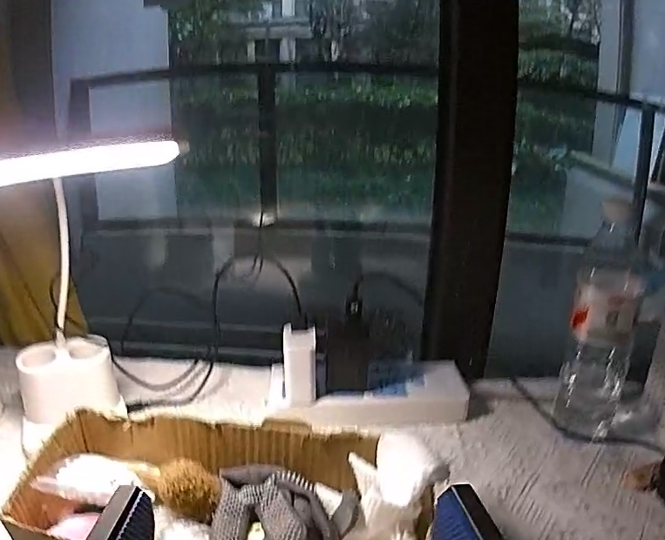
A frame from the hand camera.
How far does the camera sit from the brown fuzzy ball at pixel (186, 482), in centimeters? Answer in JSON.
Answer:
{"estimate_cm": 31}
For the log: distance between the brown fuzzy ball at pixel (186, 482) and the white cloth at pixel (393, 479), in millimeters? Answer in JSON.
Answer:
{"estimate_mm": 132}
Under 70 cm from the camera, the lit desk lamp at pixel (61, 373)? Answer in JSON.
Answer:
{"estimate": true}
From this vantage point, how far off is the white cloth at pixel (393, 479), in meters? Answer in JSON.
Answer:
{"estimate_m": 0.30}
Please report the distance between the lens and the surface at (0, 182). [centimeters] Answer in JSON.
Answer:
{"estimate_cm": 28}
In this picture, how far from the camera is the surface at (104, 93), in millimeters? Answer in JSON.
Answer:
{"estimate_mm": 570}
